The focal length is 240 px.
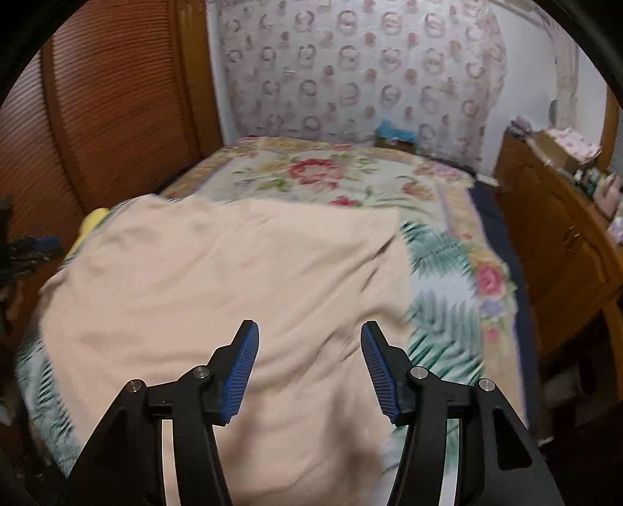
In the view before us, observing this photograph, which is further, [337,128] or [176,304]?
[337,128]

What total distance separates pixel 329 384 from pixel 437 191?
947 millimetres

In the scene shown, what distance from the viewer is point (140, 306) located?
0.210 metres

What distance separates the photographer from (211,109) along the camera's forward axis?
1623 millimetres

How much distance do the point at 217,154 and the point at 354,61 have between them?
1.214m

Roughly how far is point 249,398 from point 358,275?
0.139m

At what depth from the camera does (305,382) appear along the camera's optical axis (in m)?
0.159

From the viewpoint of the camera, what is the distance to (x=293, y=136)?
6.022 feet

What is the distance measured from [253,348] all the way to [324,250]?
141mm

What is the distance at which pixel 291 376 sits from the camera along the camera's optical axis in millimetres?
161

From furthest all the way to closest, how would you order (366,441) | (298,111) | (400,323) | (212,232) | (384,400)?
(298,111)
(212,232)
(400,323)
(366,441)
(384,400)

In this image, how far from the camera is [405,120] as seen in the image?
57.42 inches

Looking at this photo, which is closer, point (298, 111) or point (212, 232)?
point (212, 232)

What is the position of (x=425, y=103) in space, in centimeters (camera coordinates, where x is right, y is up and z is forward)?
(84.6, 117.8, 130.9)

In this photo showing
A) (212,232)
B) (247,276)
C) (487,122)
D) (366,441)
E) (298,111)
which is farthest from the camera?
(298,111)

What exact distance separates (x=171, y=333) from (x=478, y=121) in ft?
6.701

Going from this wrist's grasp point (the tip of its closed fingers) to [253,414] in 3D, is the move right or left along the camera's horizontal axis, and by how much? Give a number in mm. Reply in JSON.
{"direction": "left", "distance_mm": 39}

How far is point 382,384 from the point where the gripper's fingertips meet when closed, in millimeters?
56

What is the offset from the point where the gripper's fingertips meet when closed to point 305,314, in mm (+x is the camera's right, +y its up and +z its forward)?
(-3, -2, 61)

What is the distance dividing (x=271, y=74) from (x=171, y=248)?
193.7 cm

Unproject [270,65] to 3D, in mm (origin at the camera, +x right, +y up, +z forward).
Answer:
(-303, 1586, 1410)

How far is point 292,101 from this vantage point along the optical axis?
1608mm

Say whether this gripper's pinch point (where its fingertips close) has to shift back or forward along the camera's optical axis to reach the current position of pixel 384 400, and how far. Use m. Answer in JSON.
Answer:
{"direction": "back", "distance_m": 0.054}

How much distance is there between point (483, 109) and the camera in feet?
3.672

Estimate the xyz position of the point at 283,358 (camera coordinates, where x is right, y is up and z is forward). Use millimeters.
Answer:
(-18, -67, 167)

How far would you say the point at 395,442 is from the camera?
12.5cm

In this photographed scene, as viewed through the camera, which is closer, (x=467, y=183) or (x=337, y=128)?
(x=467, y=183)
